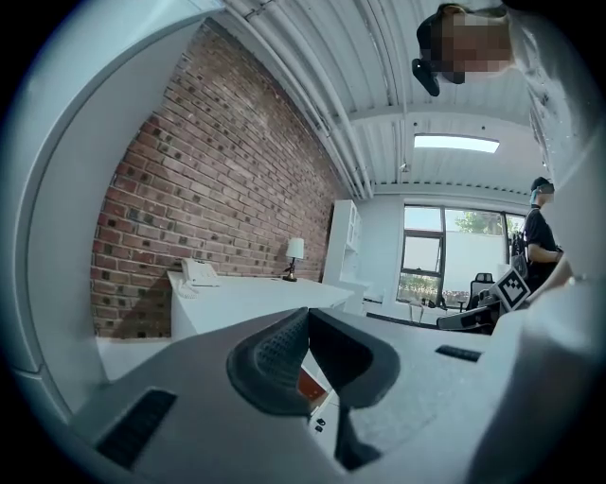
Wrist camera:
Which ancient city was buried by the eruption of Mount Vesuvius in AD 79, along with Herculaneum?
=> Pompeii
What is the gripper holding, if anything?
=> Nothing that can be seen
I want to know how far the spot at column 257, row 298 is from the camera. Give it in feet.
=> 1.9 feet
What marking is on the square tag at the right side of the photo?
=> It has a blocky black and white pattern.
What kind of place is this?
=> It is an indoor room that looks like an office or workspace.
